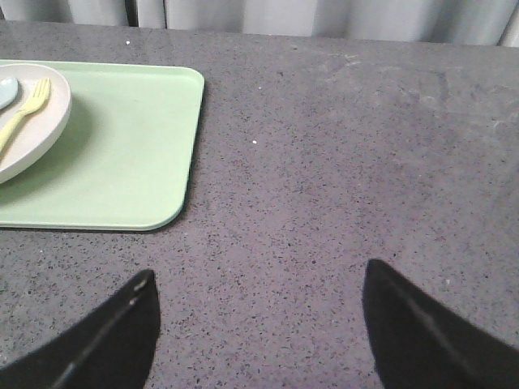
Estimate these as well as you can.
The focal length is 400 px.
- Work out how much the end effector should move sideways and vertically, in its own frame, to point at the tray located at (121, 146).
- Left by 15.4 centimeters, down by 4.3 centimeters.
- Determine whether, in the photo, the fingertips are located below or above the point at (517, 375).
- Above.
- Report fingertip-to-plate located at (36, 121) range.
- 43.7 centimeters.
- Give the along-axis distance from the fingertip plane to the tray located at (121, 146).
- 32.7 centimeters.
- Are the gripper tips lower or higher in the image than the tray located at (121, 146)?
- Lower.
